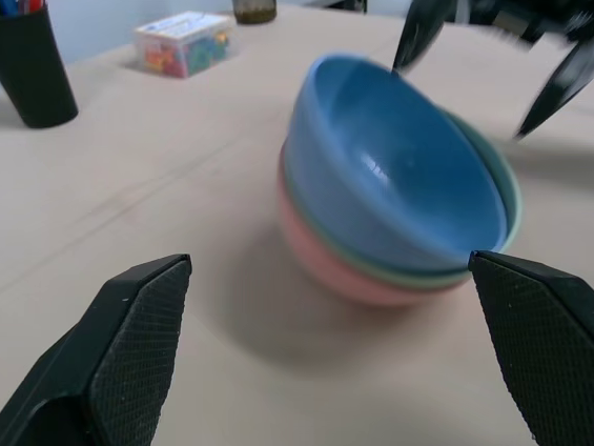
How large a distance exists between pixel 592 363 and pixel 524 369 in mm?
19

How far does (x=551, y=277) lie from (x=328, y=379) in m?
0.166

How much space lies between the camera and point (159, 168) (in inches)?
15.93

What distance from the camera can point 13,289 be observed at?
29.3 cm

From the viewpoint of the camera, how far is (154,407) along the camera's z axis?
0.075 meters

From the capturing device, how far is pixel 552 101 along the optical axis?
0.254 meters

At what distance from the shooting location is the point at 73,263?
0.310 m

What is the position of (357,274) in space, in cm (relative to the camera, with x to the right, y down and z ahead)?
(2.9, 2.4, 19.9)

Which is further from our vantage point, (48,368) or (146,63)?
(146,63)

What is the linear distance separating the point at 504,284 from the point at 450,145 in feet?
0.649

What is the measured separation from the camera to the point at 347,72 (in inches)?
9.87

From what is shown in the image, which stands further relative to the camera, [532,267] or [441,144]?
[441,144]

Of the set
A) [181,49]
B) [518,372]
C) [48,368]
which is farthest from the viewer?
[181,49]

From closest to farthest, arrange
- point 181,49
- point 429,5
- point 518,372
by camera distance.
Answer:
1. point 518,372
2. point 429,5
3. point 181,49

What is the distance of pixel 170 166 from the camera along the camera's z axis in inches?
16.01

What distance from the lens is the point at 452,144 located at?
0.266 metres

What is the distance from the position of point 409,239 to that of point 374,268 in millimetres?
27

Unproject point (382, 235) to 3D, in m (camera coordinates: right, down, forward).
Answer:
(0.036, 0.005, 0.176)

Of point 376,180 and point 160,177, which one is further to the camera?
point 160,177

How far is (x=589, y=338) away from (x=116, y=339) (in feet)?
0.236

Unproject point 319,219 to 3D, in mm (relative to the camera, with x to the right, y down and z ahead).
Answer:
(10, -2, 197)

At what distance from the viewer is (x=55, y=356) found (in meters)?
0.060

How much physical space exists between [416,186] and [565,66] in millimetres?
111
